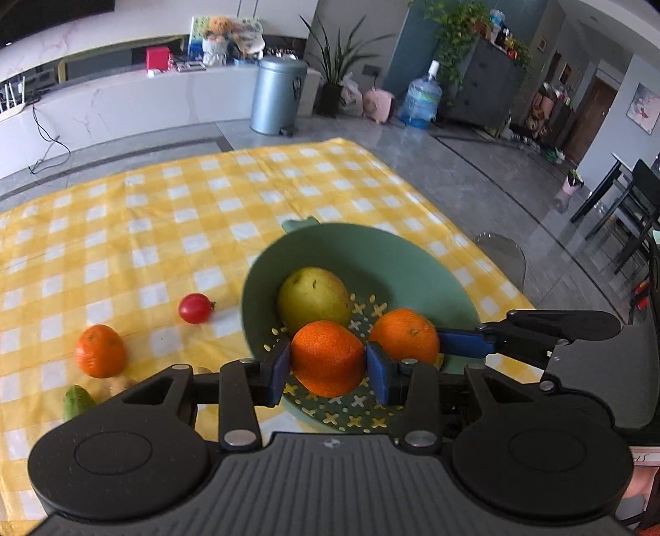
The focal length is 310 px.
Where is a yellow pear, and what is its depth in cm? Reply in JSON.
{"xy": [313, 299], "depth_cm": 24.6}
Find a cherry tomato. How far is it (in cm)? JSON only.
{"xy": [194, 308], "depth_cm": 25.5}
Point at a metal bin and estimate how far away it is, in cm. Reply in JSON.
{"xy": [276, 95], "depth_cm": 130.3}
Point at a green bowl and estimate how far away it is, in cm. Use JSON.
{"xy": [395, 260], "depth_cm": 30.1}
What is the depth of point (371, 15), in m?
1.563
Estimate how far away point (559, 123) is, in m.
3.555
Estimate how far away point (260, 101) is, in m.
1.350
